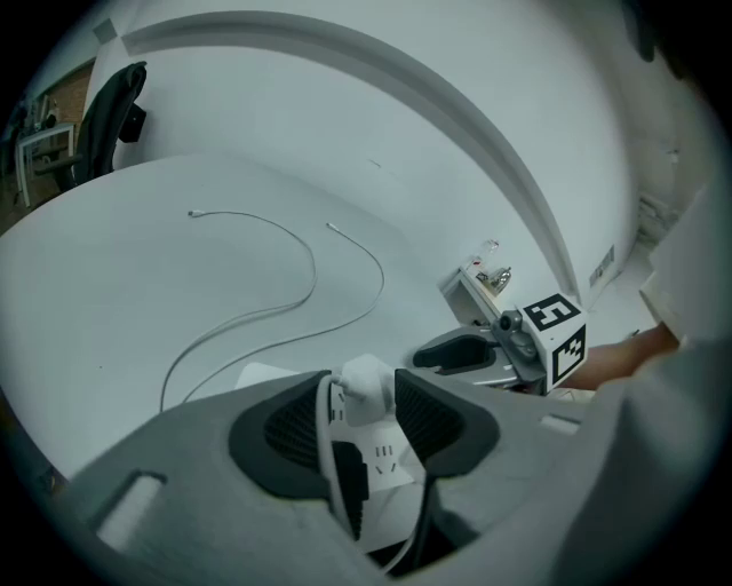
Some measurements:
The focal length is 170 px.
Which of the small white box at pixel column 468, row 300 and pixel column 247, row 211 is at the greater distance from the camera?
small white box at pixel column 468, row 300

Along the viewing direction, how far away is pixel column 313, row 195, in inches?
25

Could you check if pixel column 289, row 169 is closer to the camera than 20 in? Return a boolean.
False

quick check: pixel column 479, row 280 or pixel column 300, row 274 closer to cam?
pixel column 300, row 274

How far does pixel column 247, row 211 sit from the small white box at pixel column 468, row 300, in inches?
59

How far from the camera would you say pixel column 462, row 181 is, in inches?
33

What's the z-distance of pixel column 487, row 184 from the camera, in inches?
33

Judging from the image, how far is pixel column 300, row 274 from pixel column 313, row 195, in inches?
21

